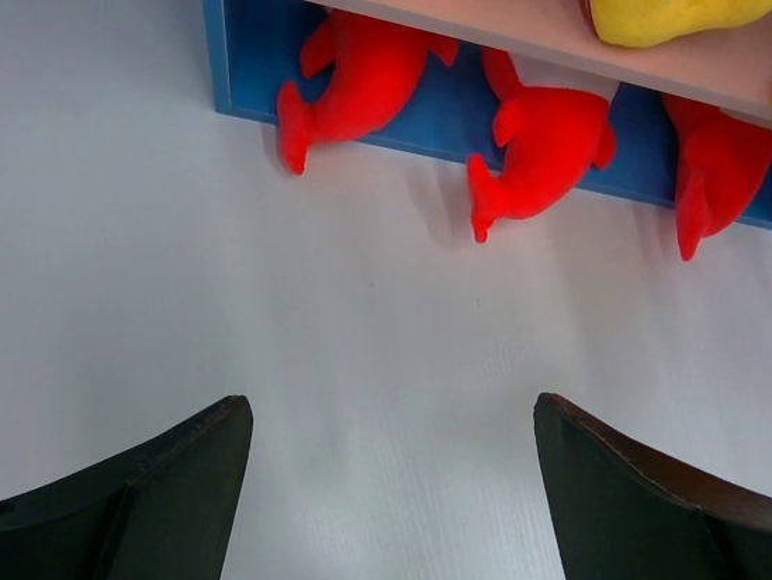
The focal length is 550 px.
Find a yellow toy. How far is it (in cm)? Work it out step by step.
Pixel: (625, 21)
Edges: (592, 23), (747, 23)
Span in the image = 747 − 592 = 155 px
Physical span ≈ 8.6 cm
Distance from the camera = focal length × physical span / span in the image = 550 × 8.6 / 155 = 30.5 cm
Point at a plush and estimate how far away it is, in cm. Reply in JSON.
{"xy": [553, 130], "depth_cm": 39.5}
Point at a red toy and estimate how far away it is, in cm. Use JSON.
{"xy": [377, 55], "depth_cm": 36.9}
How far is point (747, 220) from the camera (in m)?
0.500
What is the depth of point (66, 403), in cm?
35.6
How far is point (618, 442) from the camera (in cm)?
10.5
